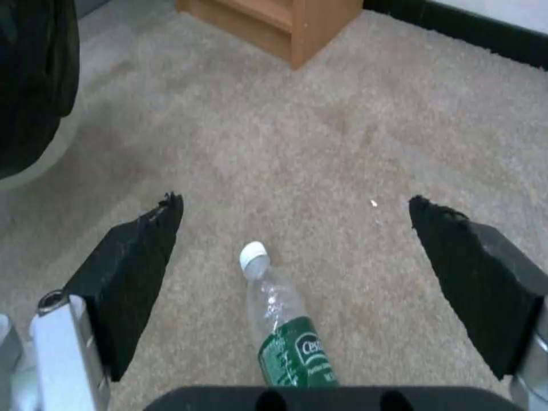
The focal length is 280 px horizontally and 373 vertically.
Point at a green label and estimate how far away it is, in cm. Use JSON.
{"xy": [294, 360], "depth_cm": 23.5}
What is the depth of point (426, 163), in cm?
43.9
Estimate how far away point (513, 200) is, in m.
0.399
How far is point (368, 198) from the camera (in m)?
0.401
